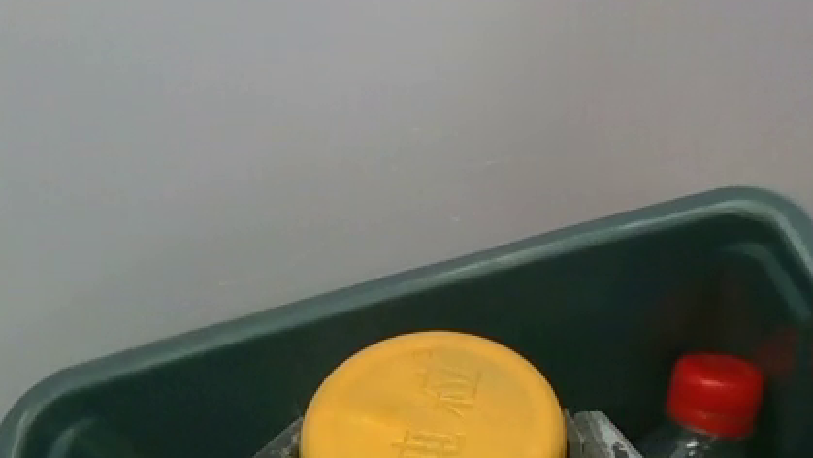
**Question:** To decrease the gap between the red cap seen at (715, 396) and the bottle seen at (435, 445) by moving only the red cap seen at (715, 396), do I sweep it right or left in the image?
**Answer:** left

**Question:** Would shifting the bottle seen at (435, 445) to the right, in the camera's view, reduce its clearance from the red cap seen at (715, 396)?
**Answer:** yes

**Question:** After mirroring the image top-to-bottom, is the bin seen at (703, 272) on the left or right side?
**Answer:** right

